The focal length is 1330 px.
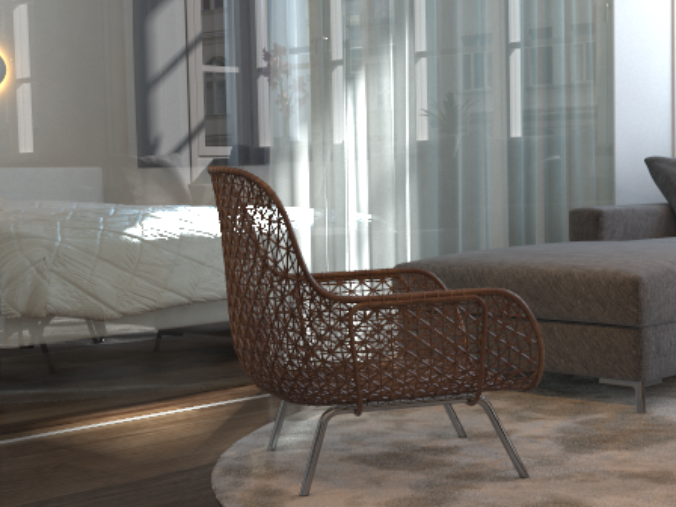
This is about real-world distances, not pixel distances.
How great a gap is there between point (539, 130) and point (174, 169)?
1.76m

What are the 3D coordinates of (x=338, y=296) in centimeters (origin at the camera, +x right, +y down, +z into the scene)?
(0, 9, 276)

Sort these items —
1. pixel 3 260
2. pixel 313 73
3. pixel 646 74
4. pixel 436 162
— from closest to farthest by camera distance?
pixel 3 260
pixel 313 73
pixel 436 162
pixel 646 74

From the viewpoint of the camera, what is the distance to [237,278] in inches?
116

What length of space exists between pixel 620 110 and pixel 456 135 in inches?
41.8

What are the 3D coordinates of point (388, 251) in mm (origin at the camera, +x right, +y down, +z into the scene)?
(176, -8, 4614)

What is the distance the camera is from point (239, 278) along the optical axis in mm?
2937

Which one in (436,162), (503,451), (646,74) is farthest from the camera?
(646,74)

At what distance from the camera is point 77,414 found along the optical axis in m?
3.77

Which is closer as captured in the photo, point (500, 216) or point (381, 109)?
point (381, 109)

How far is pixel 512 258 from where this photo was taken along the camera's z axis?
162 inches

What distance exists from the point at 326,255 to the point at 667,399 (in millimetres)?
1217

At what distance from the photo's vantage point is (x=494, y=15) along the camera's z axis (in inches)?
196

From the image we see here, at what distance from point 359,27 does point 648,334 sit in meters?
1.49

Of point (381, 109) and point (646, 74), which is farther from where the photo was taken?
point (646, 74)

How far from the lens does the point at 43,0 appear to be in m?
3.67

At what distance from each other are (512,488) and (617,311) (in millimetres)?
995

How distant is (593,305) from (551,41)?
5.78 feet

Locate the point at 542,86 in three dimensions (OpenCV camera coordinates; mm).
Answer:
(800, -653, 5187)

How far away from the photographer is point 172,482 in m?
3.09

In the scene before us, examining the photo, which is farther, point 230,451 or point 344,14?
point 344,14

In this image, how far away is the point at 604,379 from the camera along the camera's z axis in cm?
380

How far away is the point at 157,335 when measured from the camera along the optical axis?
395cm
